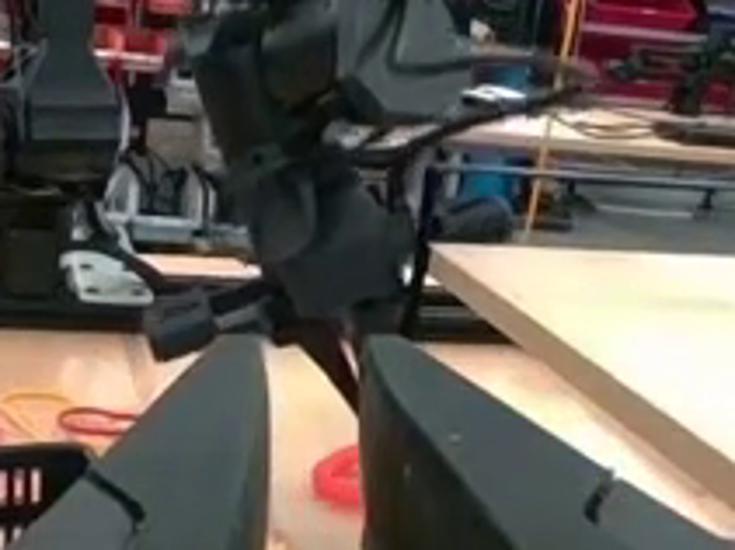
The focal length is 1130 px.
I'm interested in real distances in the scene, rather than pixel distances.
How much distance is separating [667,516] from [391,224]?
429 mm

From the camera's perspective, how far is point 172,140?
91.94 inches

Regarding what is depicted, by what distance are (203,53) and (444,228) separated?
0.451ft

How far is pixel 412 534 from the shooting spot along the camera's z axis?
8.8cm

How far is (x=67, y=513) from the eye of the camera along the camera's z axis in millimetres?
68

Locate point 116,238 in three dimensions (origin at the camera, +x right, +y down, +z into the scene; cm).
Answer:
(-17.6, -2.5, 77.2)

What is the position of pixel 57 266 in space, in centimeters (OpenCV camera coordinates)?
(-20.7, -0.6, 72.9)

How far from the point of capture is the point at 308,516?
54.5cm

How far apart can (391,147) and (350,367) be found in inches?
4.20

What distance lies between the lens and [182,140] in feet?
7.642

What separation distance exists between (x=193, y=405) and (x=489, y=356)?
2.365 ft

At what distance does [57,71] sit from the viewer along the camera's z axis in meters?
0.674

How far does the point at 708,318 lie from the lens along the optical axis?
17.43 inches

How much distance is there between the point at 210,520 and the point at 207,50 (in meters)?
0.457

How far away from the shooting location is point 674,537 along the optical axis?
0.232ft

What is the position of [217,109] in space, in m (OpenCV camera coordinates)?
(-0.070, -0.076, 0.513)

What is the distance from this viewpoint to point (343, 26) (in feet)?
1.478

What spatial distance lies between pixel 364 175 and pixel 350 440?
17.7 centimetres
